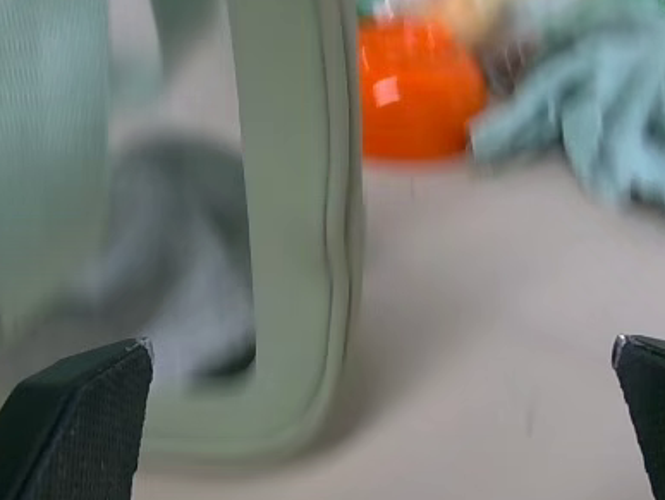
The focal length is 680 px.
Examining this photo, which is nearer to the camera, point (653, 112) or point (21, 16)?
point (21, 16)

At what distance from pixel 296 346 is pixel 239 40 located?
0.072m

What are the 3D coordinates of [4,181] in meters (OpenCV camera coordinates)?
(-0.066, -0.014, 0.136)

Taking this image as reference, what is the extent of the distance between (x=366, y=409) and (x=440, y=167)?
188 mm

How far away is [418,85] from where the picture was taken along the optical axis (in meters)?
0.364

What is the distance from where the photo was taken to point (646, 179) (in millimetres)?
330

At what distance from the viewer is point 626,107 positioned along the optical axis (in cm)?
36.5

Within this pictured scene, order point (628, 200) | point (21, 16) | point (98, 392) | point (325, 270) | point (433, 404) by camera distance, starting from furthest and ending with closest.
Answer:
point (628, 200)
point (433, 404)
point (325, 270)
point (21, 16)
point (98, 392)

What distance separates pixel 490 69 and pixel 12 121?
33.4 centimetres

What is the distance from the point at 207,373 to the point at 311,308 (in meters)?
0.037

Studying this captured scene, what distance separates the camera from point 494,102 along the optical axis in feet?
1.261

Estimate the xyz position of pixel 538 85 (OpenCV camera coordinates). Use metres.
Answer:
(0.115, -0.092, 0.385)

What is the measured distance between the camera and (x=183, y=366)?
17.6cm

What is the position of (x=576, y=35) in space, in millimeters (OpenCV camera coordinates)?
(142, -125, 403)

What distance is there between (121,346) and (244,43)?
0.066 metres

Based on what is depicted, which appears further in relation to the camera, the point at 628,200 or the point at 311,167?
the point at 628,200

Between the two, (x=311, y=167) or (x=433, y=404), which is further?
(x=433, y=404)

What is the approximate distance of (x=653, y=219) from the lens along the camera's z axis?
32.6cm

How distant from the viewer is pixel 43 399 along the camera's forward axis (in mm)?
71

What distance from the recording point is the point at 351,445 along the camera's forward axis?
0.202m

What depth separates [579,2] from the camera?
1.286 feet

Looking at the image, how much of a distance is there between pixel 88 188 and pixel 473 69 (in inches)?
11.20

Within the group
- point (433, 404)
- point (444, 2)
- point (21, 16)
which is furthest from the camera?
point (444, 2)
